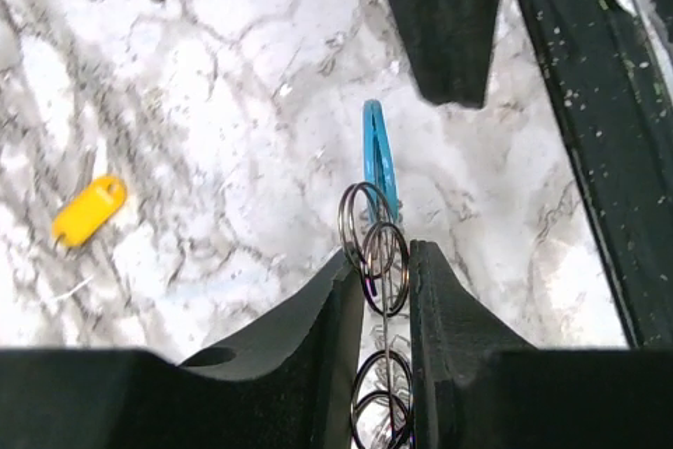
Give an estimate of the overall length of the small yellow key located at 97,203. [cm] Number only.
4.8
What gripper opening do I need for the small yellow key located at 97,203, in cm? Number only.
2.1
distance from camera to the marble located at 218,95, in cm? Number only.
33.0
